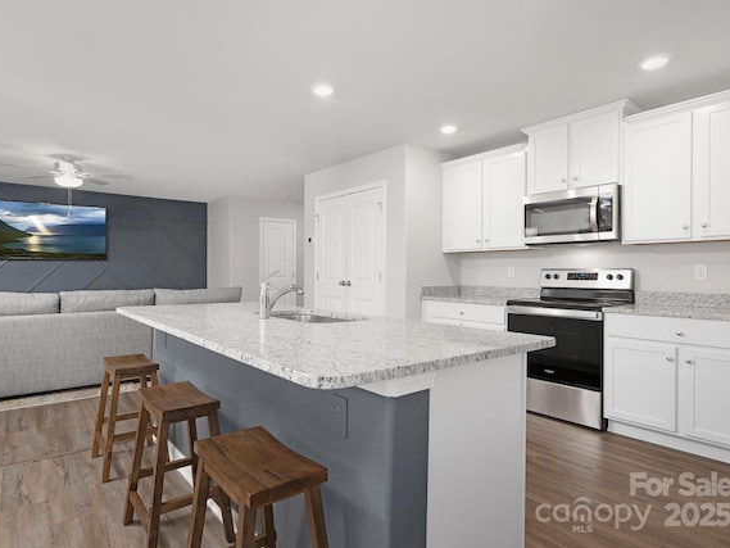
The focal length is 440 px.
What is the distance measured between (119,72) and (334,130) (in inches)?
67.1

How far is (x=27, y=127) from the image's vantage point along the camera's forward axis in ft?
12.4

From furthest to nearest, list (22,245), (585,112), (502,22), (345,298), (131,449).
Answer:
1. (22,245)
2. (345,298)
3. (585,112)
4. (131,449)
5. (502,22)

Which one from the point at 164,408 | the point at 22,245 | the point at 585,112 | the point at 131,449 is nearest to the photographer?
the point at 164,408

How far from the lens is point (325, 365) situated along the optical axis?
3.71 ft

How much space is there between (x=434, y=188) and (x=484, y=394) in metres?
3.26

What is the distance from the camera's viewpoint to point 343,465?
1.37 metres

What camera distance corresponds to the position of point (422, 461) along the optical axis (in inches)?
51.0

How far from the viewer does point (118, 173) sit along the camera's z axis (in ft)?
18.5

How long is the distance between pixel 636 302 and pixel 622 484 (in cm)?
159

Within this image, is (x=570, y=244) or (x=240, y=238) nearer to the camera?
(x=570, y=244)

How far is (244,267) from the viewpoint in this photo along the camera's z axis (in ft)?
24.0

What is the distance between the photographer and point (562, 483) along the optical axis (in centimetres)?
241

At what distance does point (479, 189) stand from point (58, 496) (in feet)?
12.7

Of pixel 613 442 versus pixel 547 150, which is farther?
pixel 547 150

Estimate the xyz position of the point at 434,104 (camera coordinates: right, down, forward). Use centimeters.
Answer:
(52, -127, 332)

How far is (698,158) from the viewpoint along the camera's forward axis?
9.63ft

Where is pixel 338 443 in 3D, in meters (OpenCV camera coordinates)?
(-0.09, 0.54, 1.40)

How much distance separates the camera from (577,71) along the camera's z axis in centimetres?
277

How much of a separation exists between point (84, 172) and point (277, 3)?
463 centimetres

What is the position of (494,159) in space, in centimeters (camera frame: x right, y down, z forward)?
(119, -105, 409)

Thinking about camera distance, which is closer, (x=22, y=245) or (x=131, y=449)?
(x=131, y=449)

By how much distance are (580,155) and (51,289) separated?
7.20m
